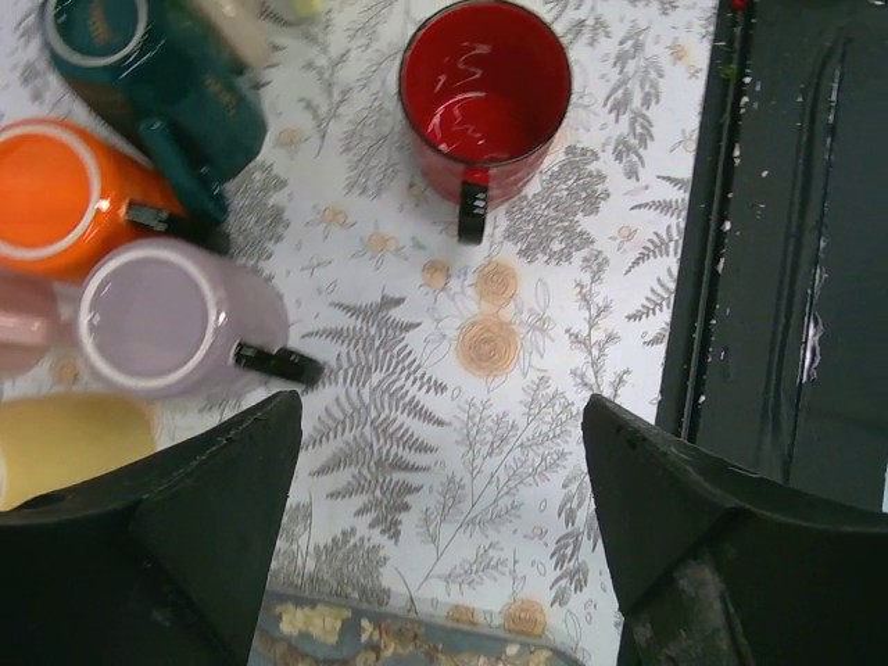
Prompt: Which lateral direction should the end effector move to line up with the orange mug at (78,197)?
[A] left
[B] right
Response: A

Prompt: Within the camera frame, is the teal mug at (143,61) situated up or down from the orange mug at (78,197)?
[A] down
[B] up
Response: B

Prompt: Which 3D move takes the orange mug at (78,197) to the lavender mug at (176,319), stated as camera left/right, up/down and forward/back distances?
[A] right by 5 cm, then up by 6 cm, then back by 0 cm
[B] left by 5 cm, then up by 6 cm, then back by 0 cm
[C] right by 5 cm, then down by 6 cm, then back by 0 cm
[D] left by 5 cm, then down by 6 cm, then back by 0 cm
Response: C

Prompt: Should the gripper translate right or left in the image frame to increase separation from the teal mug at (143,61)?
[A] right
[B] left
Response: A

